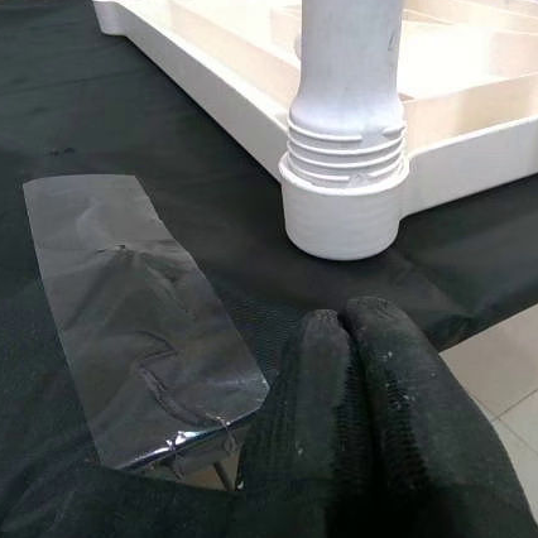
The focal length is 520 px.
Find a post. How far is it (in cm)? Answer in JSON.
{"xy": [345, 167], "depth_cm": 17.9}
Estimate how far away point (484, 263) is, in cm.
20.5
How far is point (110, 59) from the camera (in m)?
0.43
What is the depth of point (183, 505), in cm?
6.3
